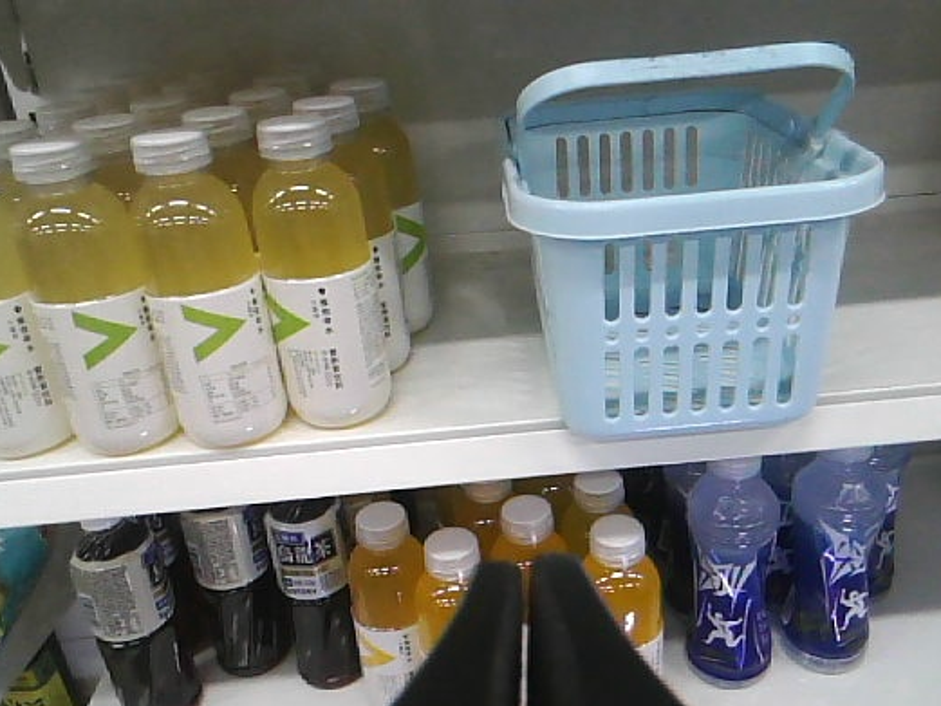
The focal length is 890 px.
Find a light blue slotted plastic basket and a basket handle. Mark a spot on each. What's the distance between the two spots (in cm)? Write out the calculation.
Light blue slotted plastic basket: pixel (683, 212), depth ≈ 43.2 cm
Basket handle: pixel (788, 55), depth ≈ 42.9 cm
Difference in the image plane ≈ 8.9 cm
Depth difference = 43.2 − 42.9 = 0.3 cm
Total distance = √(difference in the image plane² + depth difference²) = √(8.9² + 0.3²) = 8.9 cm
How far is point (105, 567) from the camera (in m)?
0.67
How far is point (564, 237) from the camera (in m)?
0.44
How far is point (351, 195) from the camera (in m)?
0.52
